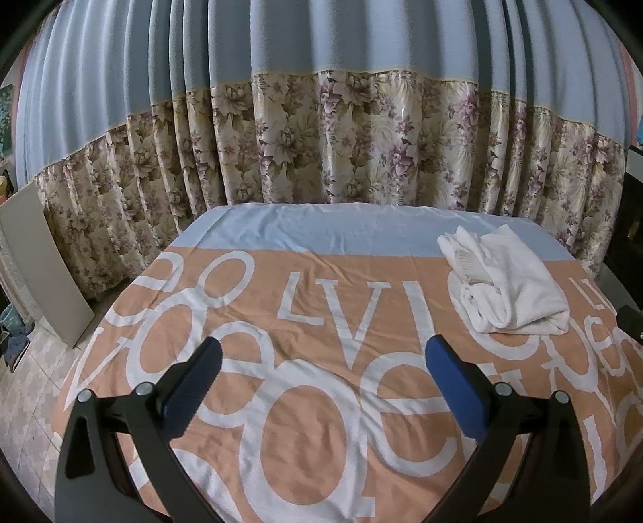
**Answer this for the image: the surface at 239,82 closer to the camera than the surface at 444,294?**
no

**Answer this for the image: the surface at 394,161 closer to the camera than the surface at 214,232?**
no

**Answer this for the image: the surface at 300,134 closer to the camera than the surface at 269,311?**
no

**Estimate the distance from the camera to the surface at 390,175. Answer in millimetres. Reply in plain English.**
Depth: 752 mm.

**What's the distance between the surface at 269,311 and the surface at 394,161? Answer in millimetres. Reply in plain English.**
Around 621 mm.

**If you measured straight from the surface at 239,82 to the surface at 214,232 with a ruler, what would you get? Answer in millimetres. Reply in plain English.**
roughly 565 mm

